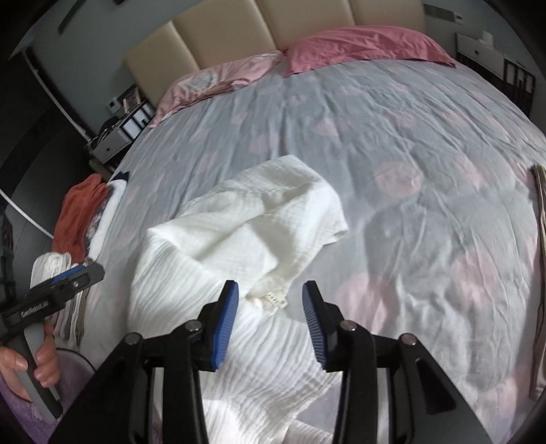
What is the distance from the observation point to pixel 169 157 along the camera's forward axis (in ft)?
1.845

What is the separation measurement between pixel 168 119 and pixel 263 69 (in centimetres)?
50.4

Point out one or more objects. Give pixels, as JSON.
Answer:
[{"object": "white garment", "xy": [218, 246]}, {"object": "tan garment", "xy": [545, 273]}]

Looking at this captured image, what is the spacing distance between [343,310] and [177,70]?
4.612 feet

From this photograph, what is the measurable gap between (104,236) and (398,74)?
1011 millimetres

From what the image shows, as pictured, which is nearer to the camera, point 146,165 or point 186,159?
point 186,159

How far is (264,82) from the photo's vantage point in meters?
0.638

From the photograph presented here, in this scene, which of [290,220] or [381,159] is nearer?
[290,220]

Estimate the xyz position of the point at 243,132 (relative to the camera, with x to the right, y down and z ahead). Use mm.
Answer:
(-63, -239, 464)

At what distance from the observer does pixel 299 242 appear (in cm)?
22.2

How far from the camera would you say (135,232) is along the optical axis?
0.421 m

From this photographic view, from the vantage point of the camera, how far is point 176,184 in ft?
1.496

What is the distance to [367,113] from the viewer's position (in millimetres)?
352

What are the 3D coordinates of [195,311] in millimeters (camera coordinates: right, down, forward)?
(-68, 73, 173)

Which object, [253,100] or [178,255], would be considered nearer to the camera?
[178,255]

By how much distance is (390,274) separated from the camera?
0.198m

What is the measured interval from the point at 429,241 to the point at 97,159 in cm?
181.3

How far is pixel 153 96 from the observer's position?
1034mm
